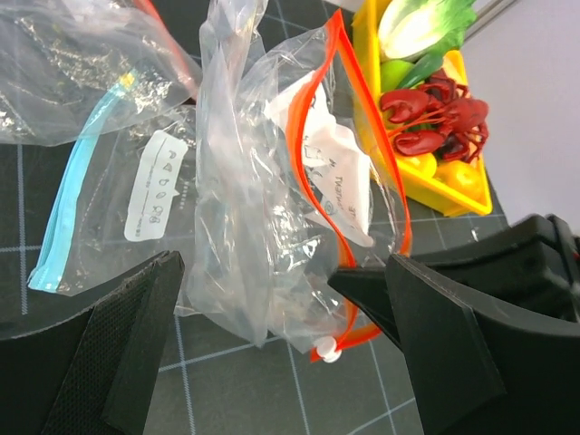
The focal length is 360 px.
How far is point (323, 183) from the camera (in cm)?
21.6
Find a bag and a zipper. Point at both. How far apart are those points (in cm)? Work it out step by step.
Bag: pixel (288, 204), depth ≈ 21.0 cm
Zipper: pixel (45, 278), depth ≈ 25.8 cm
Gap across the image ≈ 18.6 cm
Depth gap = 25.8 − 21.0 = 4.8 cm
Distance = √(gap across the image² + depth gap²) = √(18.6² + 4.8²) = 19.2 cm
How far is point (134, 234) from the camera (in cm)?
29.5
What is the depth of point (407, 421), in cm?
39.6
